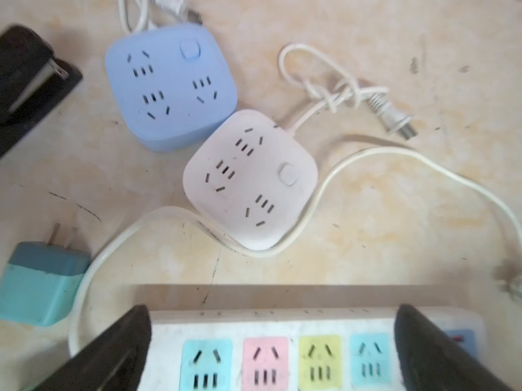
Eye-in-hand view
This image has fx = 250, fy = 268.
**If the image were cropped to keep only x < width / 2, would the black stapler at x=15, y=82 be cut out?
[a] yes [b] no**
b

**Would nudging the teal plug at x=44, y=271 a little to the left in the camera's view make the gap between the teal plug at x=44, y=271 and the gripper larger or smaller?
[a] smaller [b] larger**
b

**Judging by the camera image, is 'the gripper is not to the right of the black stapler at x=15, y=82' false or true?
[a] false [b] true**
a

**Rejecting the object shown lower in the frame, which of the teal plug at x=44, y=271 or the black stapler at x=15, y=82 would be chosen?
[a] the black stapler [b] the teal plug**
a

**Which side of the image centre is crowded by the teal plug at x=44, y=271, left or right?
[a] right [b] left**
b

